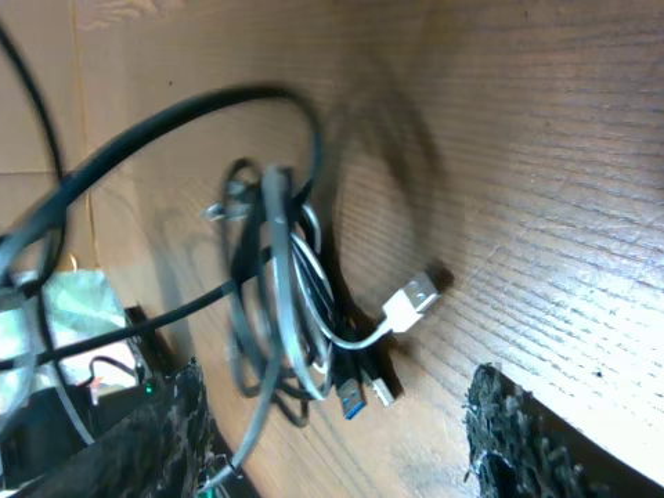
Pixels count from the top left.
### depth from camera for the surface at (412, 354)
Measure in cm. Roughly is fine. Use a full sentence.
The surface at (412, 354) appears at a camera distance of 20 centimeters.

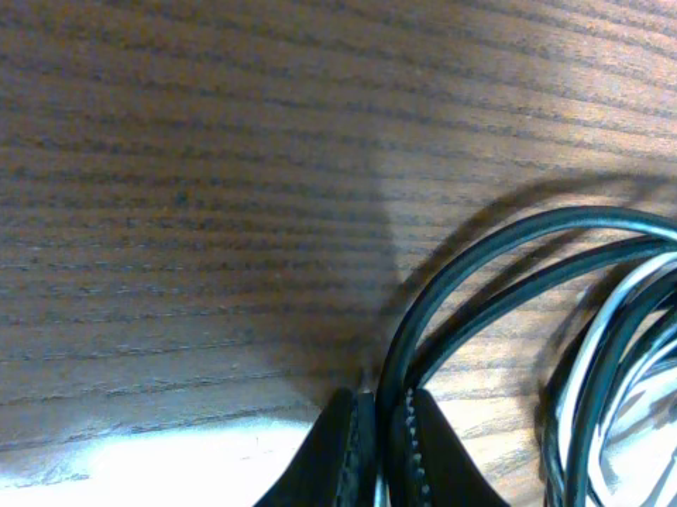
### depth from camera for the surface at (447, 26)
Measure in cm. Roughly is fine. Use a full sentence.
The surface at (447, 26) appears at a camera distance of 7 centimeters.

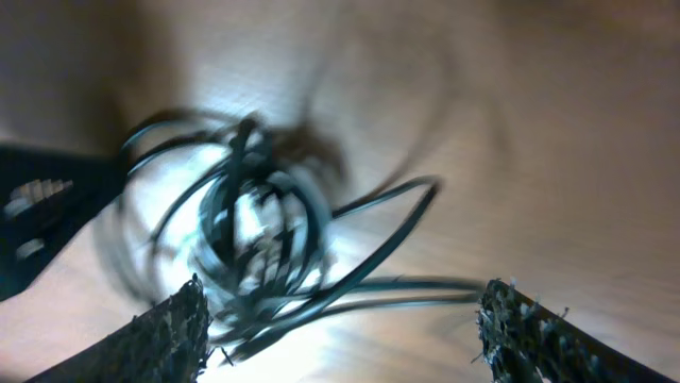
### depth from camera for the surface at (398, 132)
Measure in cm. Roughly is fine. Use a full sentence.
The surface at (398, 132) appears at a camera distance of 20 centimeters.

